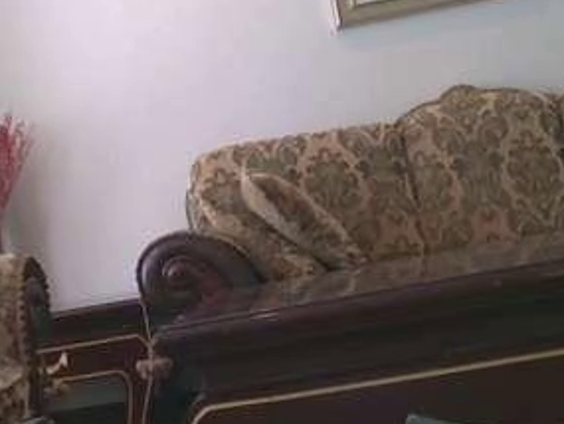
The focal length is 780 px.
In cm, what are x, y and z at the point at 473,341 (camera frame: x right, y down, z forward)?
(21.5, 14.9, 91.1)

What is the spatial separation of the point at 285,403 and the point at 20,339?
0.776 m

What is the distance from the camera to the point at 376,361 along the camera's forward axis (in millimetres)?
910

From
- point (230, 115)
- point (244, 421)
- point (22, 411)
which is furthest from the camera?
point (230, 115)

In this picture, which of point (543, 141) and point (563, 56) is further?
point (563, 56)

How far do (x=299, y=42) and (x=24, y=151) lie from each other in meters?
1.135

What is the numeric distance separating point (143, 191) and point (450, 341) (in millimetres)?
2189

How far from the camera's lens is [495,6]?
3.012 meters

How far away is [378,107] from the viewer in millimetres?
2987

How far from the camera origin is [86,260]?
2.946 meters

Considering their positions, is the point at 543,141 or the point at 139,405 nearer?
the point at 139,405

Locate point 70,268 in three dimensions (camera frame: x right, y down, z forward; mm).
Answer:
(-823, 220, 2944)

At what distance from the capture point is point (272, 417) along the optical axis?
2.976 ft

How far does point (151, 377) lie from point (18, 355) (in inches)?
25.58

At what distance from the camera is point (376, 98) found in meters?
2.991

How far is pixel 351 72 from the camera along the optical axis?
9.829ft

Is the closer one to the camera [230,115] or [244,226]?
[244,226]

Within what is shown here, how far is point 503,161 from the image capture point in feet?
8.769

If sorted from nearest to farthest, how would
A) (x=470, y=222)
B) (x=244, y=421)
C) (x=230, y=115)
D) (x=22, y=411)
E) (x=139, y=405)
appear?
(x=244, y=421) → (x=22, y=411) → (x=139, y=405) → (x=470, y=222) → (x=230, y=115)

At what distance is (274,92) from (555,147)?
1000mm

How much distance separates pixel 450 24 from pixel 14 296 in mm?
2066

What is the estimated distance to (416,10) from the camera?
3.007m

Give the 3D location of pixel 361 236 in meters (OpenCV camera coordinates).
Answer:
(0.250, 0.085, 2.598)
